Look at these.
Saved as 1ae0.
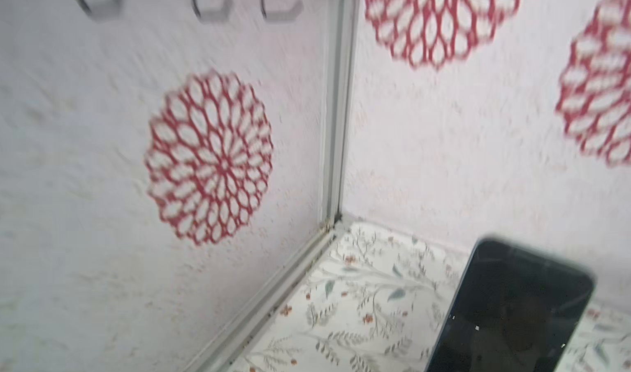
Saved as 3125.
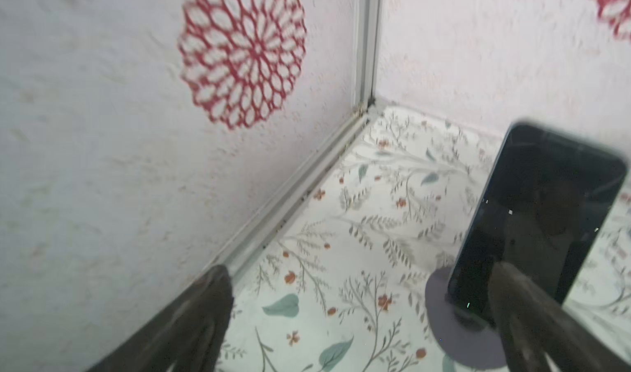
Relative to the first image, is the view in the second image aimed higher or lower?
Lower
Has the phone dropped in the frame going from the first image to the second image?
No
